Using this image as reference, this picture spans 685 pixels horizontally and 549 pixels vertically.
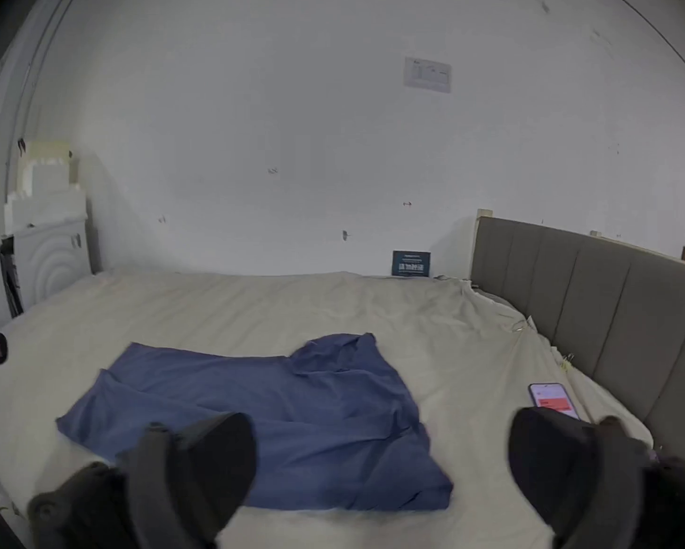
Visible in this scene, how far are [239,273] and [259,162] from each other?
1.738 ft

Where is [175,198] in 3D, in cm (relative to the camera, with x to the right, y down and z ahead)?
(-86.4, -38.6, 119.1)

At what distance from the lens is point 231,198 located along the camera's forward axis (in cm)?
117.9

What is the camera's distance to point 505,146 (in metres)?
1.03

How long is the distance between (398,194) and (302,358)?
2.875 feet

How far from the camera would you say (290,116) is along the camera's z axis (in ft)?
3.51

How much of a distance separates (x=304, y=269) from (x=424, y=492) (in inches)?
42.45

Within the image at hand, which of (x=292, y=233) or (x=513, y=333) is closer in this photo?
(x=513, y=333)

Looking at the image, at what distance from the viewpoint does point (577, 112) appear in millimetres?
909

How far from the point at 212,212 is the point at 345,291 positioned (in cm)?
77.7

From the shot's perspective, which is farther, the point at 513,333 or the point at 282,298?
the point at 282,298

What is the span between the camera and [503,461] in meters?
0.27

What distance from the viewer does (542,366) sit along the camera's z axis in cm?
44.2

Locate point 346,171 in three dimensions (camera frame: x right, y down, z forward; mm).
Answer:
(10, -449, 1123)

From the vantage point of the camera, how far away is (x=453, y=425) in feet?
1.15

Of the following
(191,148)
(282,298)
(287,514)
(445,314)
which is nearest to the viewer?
(287,514)

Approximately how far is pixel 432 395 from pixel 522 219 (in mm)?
1124

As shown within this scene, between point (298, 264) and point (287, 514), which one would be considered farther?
point (298, 264)

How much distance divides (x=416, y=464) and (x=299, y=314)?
54.7 centimetres

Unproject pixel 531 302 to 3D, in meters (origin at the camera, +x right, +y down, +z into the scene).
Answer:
(0.522, 0.075, 0.614)

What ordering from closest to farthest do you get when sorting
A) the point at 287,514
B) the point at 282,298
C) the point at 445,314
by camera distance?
the point at 287,514 < the point at 445,314 < the point at 282,298

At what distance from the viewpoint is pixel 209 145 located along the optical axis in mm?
1116

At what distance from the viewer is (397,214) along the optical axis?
1158 millimetres
